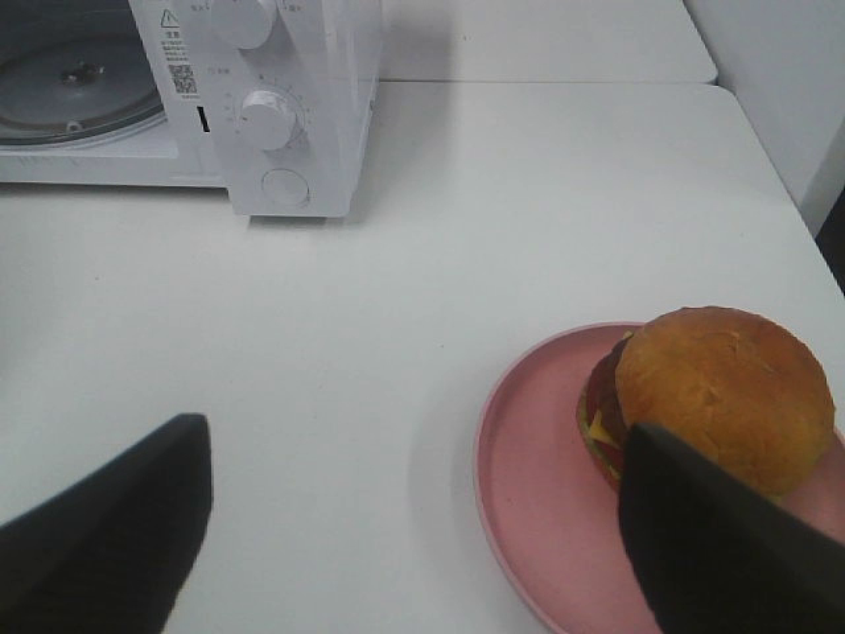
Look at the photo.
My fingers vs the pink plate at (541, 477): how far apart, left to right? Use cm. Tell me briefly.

Approximately 6.9 centimeters right.

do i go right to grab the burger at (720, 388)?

Yes

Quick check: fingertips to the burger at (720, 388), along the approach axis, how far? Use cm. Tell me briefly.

Around 15.8 centimeters to go.

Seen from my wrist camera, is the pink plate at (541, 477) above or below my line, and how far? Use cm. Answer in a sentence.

Moving 15.2 centimeters down aligns it.

